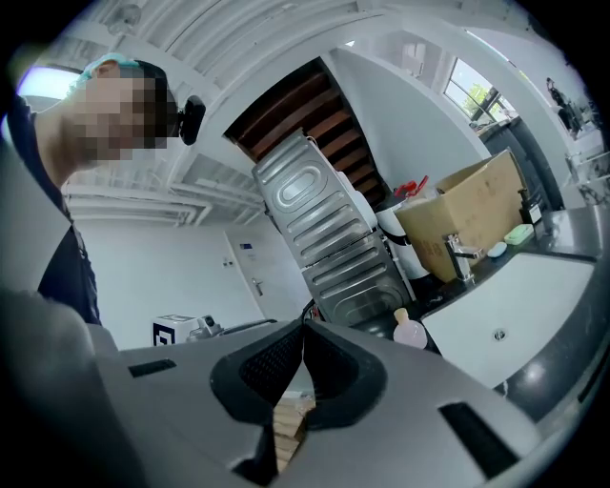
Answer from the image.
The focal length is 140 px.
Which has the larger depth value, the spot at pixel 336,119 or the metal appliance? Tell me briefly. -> The spot at pixel 336,119.
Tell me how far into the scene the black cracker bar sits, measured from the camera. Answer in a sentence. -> I don't see the black cracker bar anywhere in the frame.
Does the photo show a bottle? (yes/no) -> Yes.
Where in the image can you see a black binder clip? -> I can't answer that: there isn't a black binder clip in the photo.
